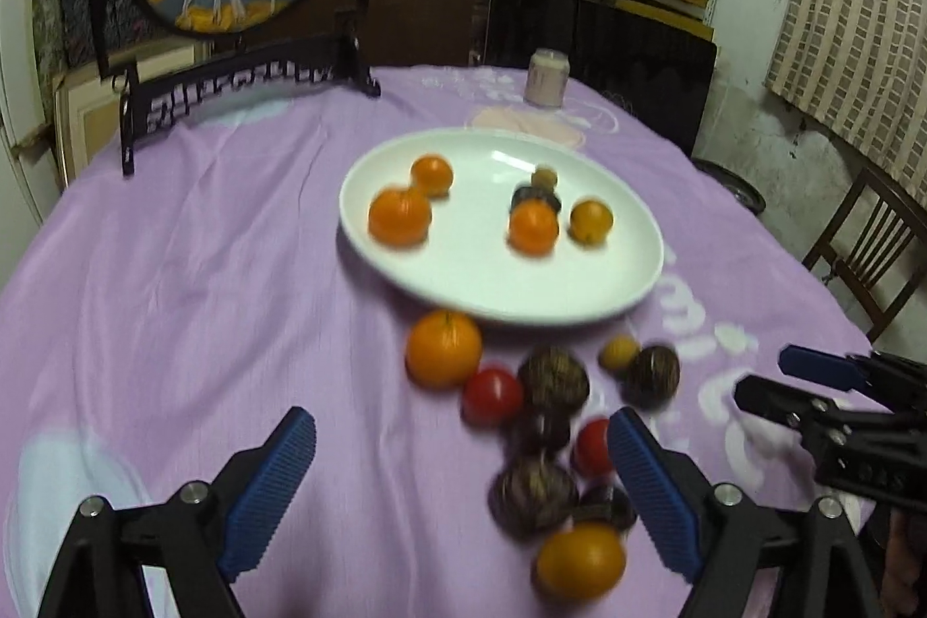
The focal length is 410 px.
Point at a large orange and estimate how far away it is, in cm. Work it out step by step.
Position in the image: (443, 352)
Edge pixels: (443, 310), (443, 388)
Size in pixels = 388 - 310 = 78 px
Real size ~ 4.2 cm
Distance = focal length * real size / size in pixels = 410 * 4.2 / 78 = 22.1 cm
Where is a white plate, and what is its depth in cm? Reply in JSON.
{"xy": [465, 269], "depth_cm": 28.2}
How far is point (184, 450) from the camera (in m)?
0.163
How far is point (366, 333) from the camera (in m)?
0.237
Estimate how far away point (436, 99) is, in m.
0.555
